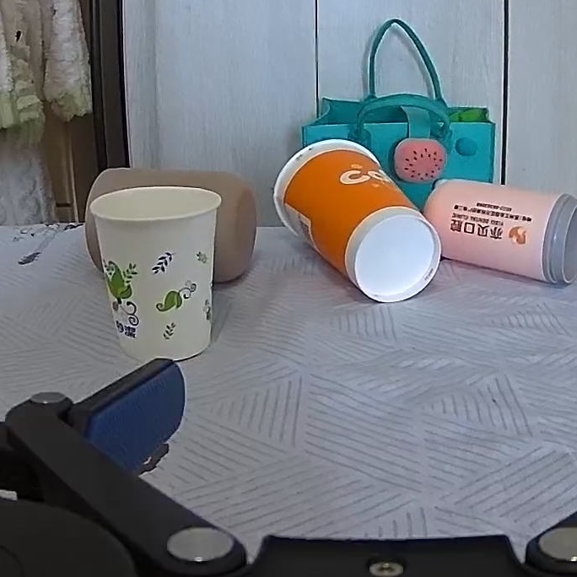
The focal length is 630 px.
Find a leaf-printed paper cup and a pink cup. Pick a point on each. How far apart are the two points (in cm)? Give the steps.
Leaf-printed paper cup: at (158, 272), depth ≈ 29.0 cm
Pink cup: at (502, 230), depth ≈ 42.0 cm
Offset in the image plane ≈ 19.0 cm
Depth offset = 42.0 − 29.0 = 13.0 cm
Total distance = √(offset in the image plane² + depth offset²) = √(19.0² + 13.0²) = 23.0 cm
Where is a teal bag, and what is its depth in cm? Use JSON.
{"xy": [405, 132], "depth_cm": 94.5}
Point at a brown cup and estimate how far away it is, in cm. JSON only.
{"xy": [234, 234], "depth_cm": 39.7}
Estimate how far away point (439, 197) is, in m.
0.455
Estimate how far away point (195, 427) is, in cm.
25.6
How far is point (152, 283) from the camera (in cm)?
29.0
